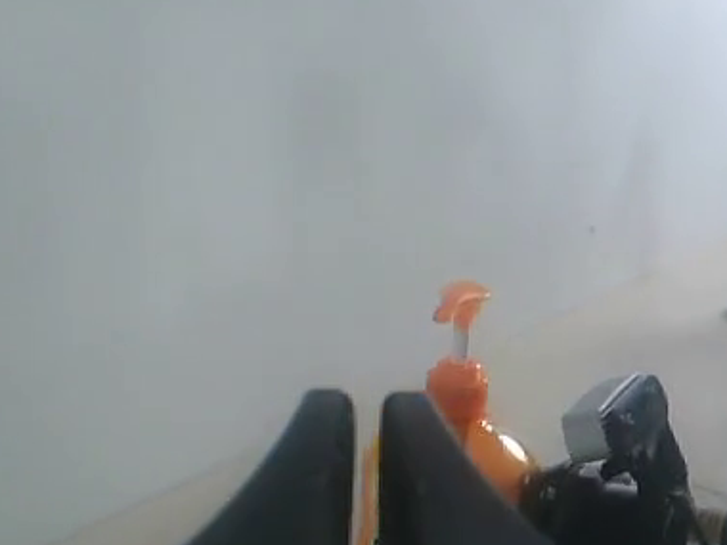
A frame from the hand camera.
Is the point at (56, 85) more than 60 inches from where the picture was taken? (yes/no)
No
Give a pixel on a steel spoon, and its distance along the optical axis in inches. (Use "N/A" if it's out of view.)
N/A
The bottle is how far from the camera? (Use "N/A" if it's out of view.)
20.2 inches
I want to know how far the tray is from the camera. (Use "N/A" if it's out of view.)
N/A
